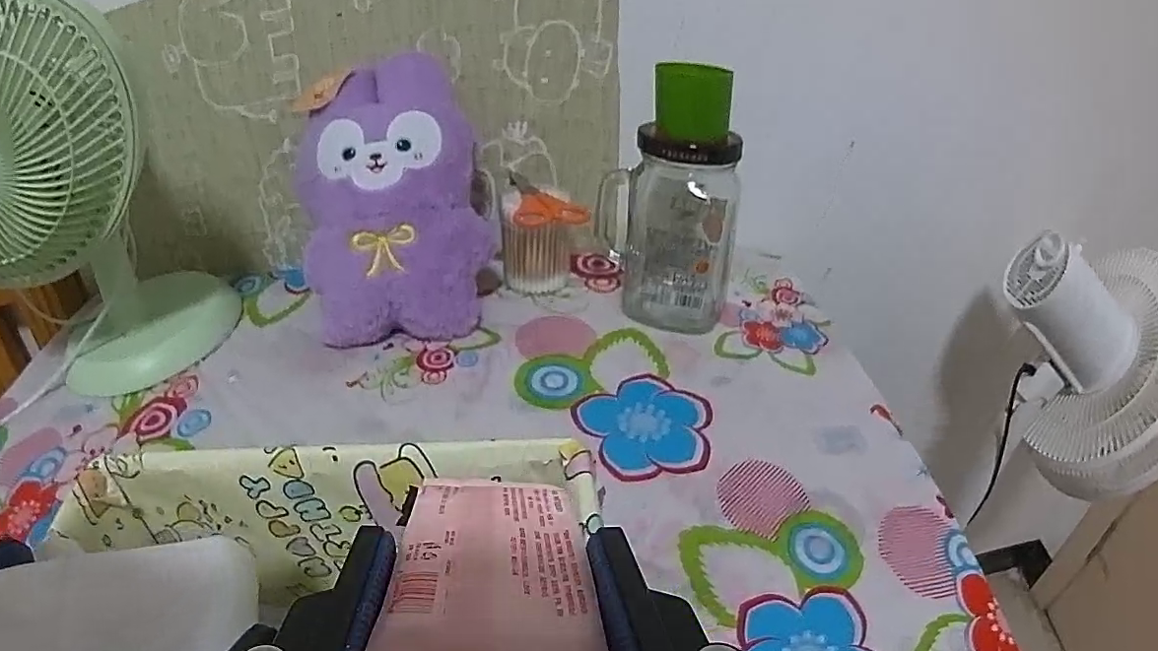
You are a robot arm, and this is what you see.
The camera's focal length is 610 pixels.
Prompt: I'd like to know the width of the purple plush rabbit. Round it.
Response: 11 centimeters

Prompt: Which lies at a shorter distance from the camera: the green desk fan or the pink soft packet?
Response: the pink soft packet

